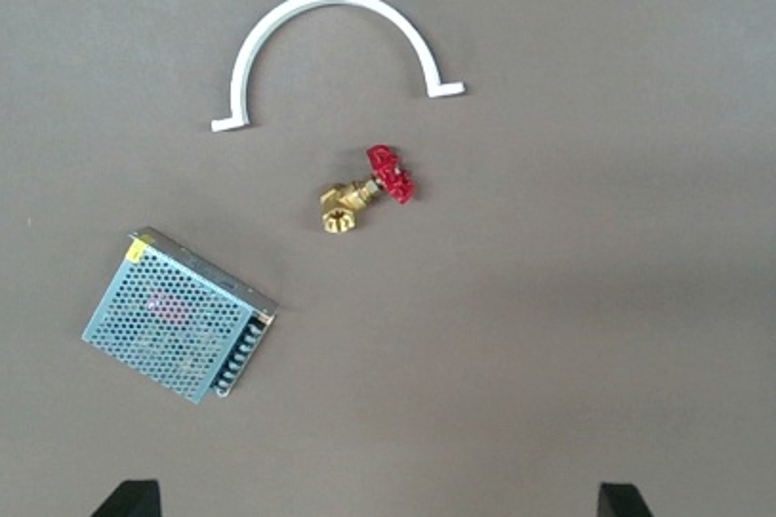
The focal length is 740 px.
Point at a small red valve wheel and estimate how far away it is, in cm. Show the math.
Position in the image: (391, 178)
Edges: (374, 147), (406, 201)
Size in pixels = sqrt((406 - 374)^2 + (201 - 147)^2) = 63 px
Physical size ≈ 4.8 cm
Distance from the camera = focal length * physical size / size in pixels = 740 * 4.8 / 63 = 56.4 cm
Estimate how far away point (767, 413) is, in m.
0.647
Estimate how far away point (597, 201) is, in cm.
61.0
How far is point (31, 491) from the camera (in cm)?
66.6
